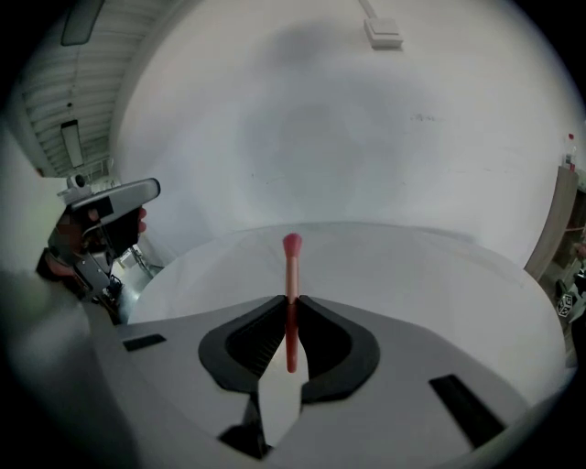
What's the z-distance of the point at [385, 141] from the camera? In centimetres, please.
29.7 cm

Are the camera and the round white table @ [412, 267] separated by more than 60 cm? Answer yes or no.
no

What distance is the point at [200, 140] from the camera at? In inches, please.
18.6 in

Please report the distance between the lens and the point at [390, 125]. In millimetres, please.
270 mm

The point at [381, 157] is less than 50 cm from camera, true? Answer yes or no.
yes

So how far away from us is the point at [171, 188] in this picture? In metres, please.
0.705 m

